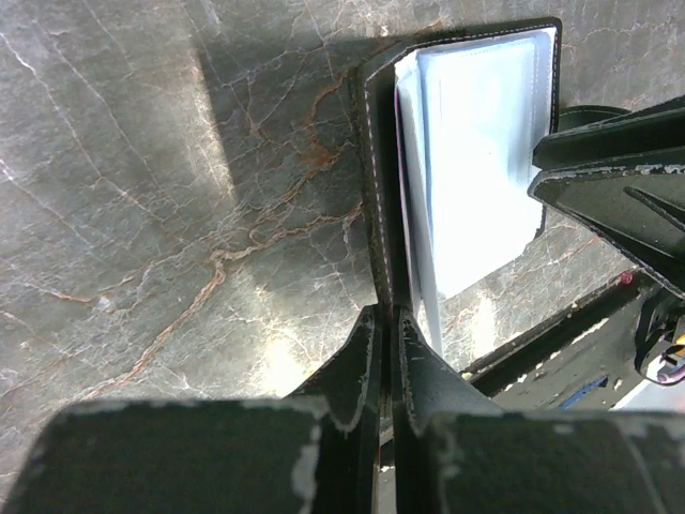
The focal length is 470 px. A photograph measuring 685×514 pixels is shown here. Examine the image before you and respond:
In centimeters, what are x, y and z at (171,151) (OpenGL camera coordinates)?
(-4.7, 3.0, -13.5)

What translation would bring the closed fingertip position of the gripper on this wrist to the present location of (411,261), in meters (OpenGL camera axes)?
(0.012, 0.017, -0.028)

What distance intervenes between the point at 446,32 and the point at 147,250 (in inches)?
4.95

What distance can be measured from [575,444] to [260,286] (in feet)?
0.469

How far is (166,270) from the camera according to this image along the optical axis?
0.483ft

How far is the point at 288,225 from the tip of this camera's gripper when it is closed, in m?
0.047

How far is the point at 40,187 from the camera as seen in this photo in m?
0.124

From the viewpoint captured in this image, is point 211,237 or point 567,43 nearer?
point 211,237

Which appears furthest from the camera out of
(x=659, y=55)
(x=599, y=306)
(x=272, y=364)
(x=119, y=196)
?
(x=599, y=306)

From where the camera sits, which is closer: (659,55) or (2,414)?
(2,414)

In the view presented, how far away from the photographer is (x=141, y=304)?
0.147m

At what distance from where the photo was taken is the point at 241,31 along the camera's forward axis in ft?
0.435

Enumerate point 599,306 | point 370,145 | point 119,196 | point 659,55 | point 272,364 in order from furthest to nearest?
1. point 599,306
2. point 659,55
3. point 272,364
4. point 370,145
5. point 119,196

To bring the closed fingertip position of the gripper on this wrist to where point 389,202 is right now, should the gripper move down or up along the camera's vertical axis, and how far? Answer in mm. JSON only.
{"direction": "up", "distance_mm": 38}

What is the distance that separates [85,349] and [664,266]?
0.209 metres

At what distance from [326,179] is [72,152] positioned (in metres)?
0.074

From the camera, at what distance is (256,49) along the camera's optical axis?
0.136 metres

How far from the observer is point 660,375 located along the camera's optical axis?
40.6cm

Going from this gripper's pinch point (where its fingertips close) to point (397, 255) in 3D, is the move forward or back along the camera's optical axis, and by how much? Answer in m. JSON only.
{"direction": "forward", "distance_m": 0.028}

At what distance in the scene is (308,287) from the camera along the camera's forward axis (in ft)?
0.578

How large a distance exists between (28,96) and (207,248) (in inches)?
2.29

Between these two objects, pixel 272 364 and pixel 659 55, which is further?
pixel 659 55

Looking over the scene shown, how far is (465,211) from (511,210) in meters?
0.031

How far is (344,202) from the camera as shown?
0.171m

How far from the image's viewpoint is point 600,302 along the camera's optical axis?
0.313m

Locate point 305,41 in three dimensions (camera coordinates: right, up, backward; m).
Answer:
(-0.011, 0.065, -0.142)

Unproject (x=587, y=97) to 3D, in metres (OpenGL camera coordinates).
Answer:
(0.122, 0.080, -0.220)
